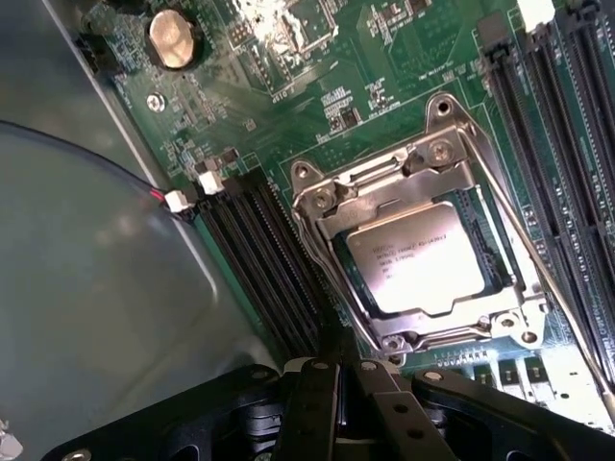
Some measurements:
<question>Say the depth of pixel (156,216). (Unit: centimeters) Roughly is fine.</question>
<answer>around 17 cm</answer>
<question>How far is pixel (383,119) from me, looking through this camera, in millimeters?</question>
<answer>around 134 mm</answer>
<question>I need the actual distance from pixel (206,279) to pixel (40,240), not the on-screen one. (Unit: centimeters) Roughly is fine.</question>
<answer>around 7 cm</answer>
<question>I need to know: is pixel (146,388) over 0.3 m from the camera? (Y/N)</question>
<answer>N</answer>
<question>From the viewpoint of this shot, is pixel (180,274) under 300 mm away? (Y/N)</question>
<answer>Y</answer>
